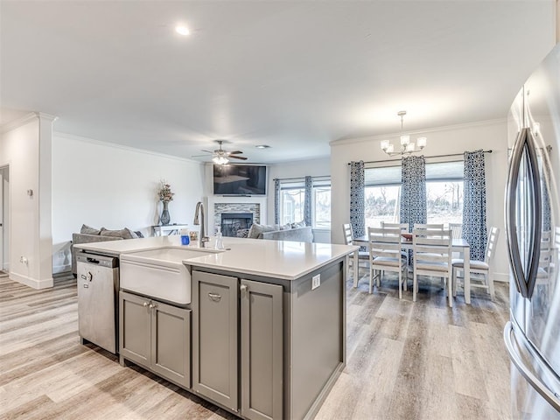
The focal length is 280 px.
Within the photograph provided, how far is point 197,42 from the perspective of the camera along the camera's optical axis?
91.5 inches

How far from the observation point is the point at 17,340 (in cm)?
260

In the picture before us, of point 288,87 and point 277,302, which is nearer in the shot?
point 277,302

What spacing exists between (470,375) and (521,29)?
268 centimetres

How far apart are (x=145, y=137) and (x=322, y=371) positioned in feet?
17.2

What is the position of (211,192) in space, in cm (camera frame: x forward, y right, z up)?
(816, -202, 50)

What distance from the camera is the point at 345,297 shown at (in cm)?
217

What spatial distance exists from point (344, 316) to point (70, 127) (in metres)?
5.33

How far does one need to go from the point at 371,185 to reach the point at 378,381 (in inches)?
160

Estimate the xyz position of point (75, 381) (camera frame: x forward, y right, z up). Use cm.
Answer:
(201, -148, -124)

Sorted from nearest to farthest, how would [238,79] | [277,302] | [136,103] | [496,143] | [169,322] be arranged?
1. [277,302]
2. [169,322]
3. [238,79]
4. [136,103]
5. [496,143]

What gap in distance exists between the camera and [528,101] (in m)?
1.05

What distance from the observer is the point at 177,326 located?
1.83m

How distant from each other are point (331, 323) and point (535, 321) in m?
1.18

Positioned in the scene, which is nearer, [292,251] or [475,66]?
[292,251]

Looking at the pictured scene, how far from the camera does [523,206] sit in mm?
1072

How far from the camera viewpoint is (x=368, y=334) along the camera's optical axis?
2.74 meters

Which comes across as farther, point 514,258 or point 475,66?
point 475,66

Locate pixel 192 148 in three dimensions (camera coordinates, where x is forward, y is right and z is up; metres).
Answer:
(6.29, -1.98, 1.40)

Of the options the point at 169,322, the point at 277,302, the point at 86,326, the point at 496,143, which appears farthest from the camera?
the point at 496,143

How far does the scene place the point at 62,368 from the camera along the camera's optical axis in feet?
7.07

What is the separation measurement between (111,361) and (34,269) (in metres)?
3.14

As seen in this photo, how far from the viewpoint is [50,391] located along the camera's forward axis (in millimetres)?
1887
